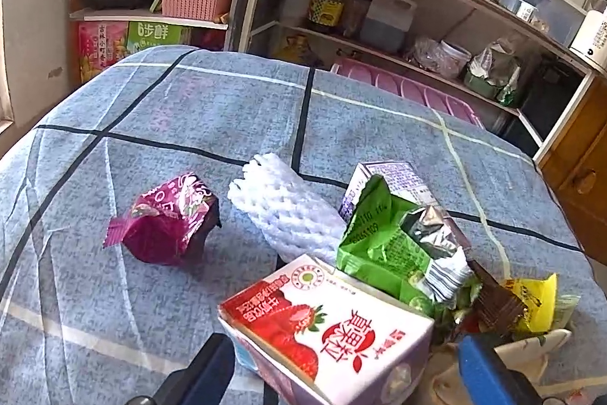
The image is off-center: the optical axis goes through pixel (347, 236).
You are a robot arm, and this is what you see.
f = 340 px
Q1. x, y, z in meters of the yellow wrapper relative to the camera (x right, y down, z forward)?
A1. (0.123, 0.030, 0.190)

